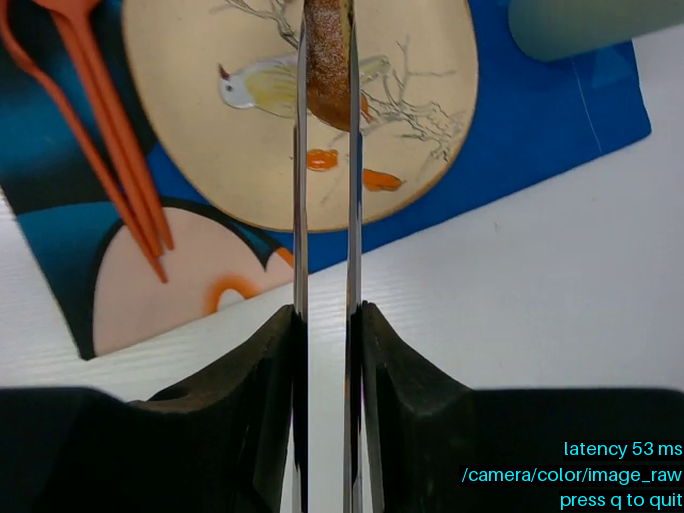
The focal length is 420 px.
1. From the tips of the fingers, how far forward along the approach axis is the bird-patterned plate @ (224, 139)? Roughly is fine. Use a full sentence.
Moving straight along its axis, the tool tip reaches the level of the bird-patterned plate @ (224, 139) after 5 inches.
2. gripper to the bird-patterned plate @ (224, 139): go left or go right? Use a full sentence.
With the gripper as reference, the bird-patterned plate @ (224, 139) sits to the left.
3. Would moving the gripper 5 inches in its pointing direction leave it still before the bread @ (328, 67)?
Nope.
